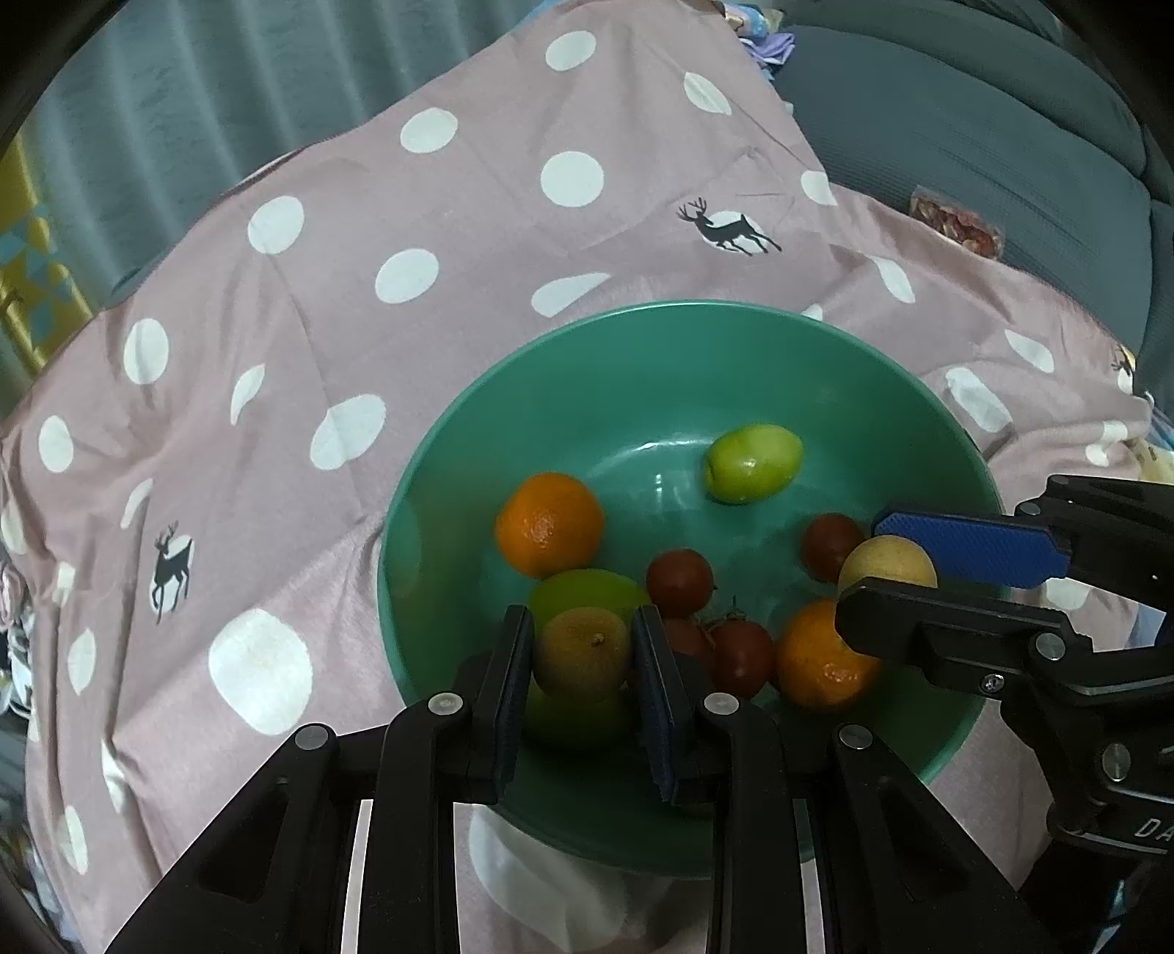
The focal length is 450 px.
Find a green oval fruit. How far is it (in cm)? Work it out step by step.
Location: (751, 464)
Edges: (753, 423), (753, 502)
Size in pixels = 502 - 423 = 79 px
Actual size ≈ 3.5 cm
Distance from the camera = focal length · actual size / size in pixels = 450 · 3.5 / 79 = 19.9 cm
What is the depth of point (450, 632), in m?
0.147
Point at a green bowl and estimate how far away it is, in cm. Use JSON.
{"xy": [660, 373], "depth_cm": 20.3}
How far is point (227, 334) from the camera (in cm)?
34.6
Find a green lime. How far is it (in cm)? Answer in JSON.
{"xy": [580, 591], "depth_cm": 16.3}
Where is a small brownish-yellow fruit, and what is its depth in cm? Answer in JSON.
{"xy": [582, 656], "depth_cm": 10.4}
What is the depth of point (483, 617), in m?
0.174
